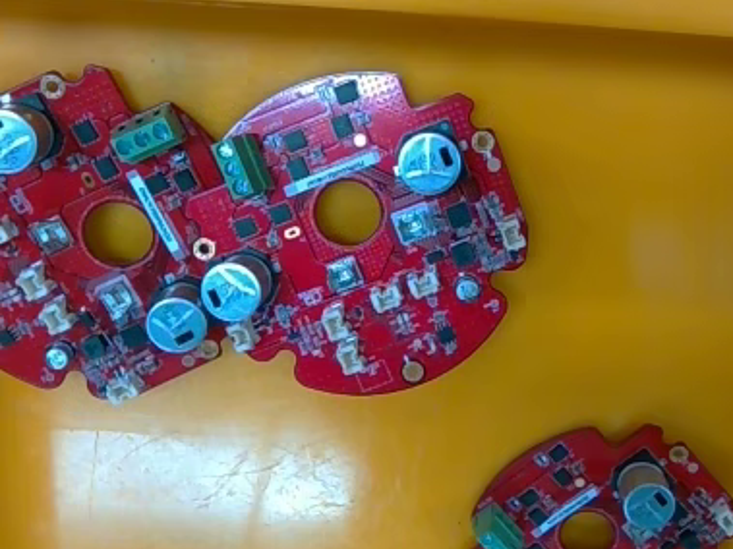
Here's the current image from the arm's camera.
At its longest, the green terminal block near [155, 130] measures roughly 18 mm.
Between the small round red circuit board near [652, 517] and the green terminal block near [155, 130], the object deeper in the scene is the small round red circuit board.
